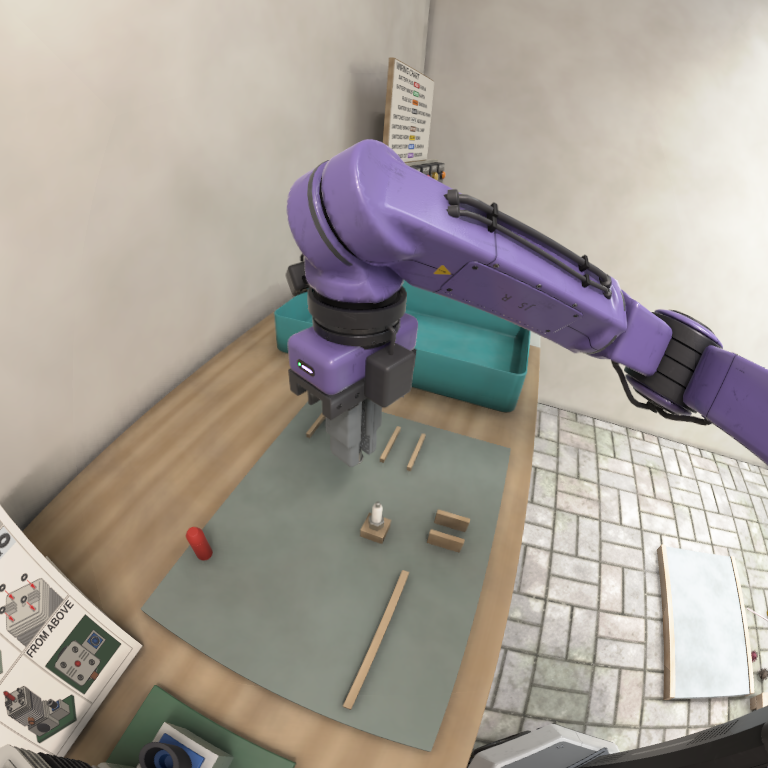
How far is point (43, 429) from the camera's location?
39.3cm

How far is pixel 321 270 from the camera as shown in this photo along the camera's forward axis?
0.239 m

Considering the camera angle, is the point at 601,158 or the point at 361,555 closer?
the point at 361,555

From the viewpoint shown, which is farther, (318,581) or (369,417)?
(318,581)

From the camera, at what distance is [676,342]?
29.2cm

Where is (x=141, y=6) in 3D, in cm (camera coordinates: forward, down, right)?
(28.6, -51.2, -32.9)

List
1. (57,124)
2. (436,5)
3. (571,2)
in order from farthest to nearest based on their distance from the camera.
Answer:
(436,5), (571,2), (57,124)

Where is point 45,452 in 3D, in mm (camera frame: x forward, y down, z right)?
(400, 94, -466)

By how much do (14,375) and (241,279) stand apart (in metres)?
0.489

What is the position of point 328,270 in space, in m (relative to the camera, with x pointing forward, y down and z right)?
(0.238, -0.071, -0.035)

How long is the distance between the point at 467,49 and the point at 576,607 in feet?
7.159

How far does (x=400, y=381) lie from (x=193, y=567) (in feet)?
1.031

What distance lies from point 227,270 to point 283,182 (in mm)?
249

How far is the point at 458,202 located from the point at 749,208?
1881 millimetres

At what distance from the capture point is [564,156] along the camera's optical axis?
52.70 inches

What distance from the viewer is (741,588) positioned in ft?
3.432

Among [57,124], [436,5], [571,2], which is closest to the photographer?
[57,124]

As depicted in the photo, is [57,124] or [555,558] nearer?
[57,124]

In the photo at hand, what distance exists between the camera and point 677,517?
1.393 meters

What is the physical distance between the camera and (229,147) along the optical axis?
0.584 metres

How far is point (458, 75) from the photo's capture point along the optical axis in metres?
1.291

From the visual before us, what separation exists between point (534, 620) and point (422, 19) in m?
2.278

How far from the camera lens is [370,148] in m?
0.204
